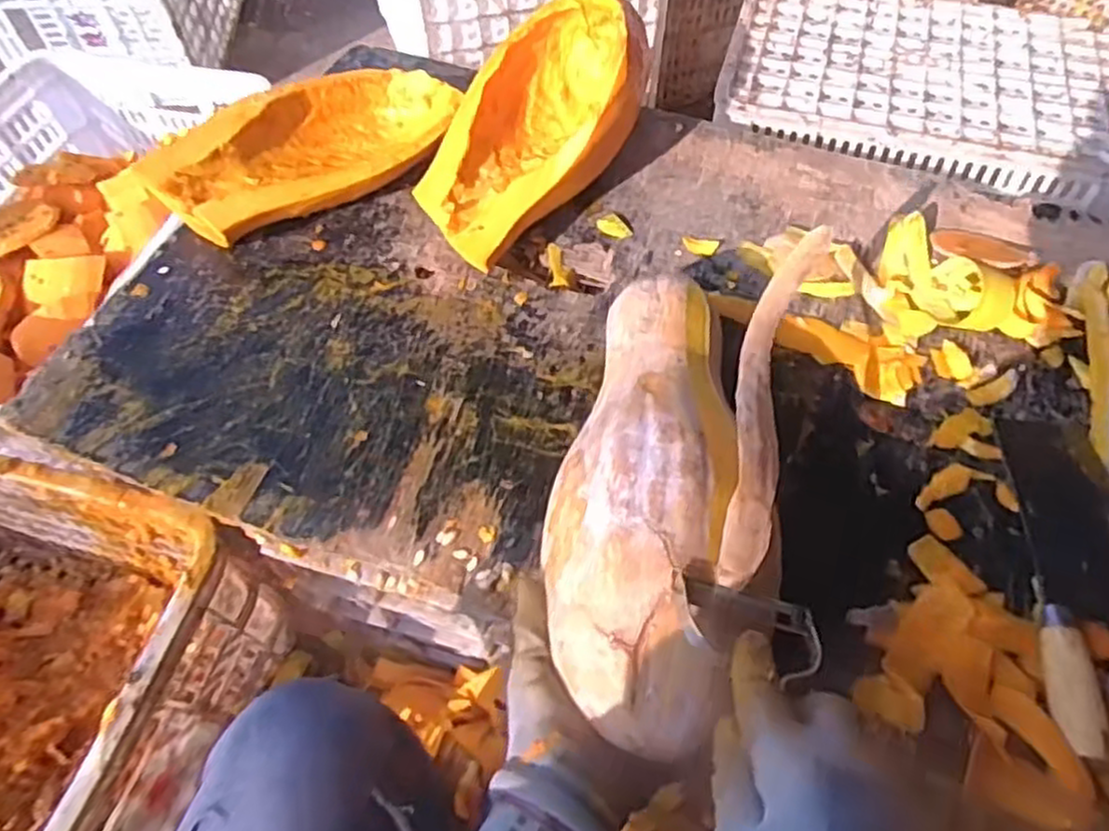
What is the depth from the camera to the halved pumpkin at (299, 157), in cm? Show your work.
Edge pixels: (160, 201), (458, 89)
True size parallel to the image plane ≈ 33.9 cm
Size in the image = √((458 - 160)² + (201 - 89)²) = 318 px
Focal length ≈ 730 px
Depth = focal length × true size / size in the image = 730 × 33.9 / 318 = 77.8 cm
